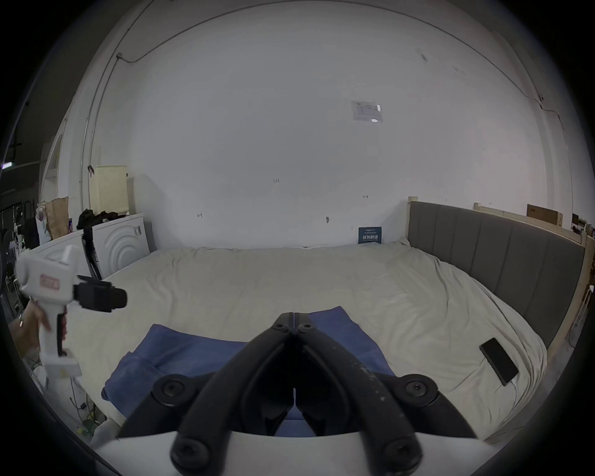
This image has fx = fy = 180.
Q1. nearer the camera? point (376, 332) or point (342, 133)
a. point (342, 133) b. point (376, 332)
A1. b

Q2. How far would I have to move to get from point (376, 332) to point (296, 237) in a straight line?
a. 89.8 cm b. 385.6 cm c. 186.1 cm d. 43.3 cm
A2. a

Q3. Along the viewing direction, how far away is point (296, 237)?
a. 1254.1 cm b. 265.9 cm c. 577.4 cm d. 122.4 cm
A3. d

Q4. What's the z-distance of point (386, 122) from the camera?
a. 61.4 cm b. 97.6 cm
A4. b

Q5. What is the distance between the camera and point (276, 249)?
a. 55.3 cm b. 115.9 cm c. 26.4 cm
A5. b

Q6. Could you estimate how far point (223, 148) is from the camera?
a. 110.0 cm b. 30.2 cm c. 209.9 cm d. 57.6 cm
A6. a

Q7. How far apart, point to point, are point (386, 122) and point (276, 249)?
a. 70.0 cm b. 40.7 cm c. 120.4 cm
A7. c

